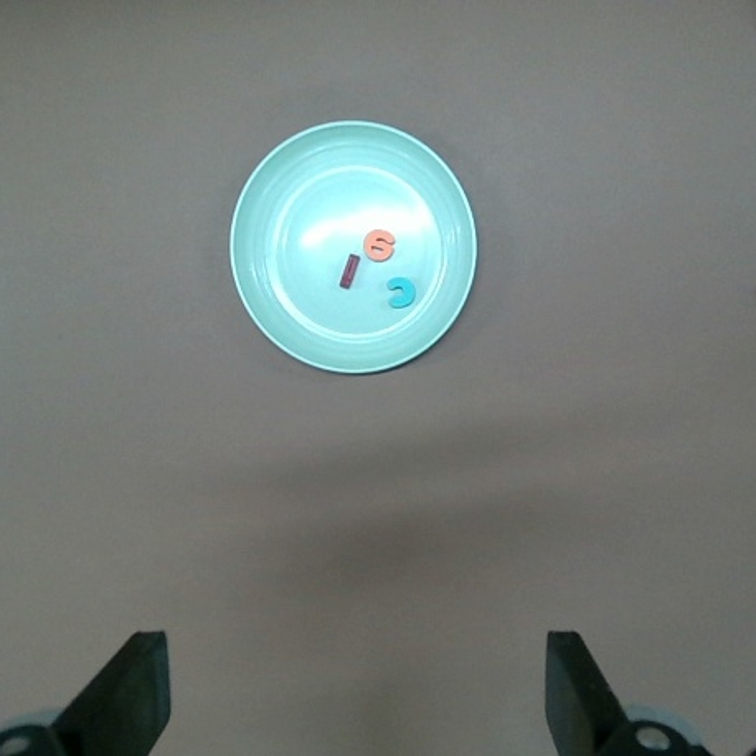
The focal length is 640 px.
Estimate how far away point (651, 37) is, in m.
0.511
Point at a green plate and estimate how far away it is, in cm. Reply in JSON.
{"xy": [288, 306], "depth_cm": 53.2}
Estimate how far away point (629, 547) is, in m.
0.575
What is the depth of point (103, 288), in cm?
54.1
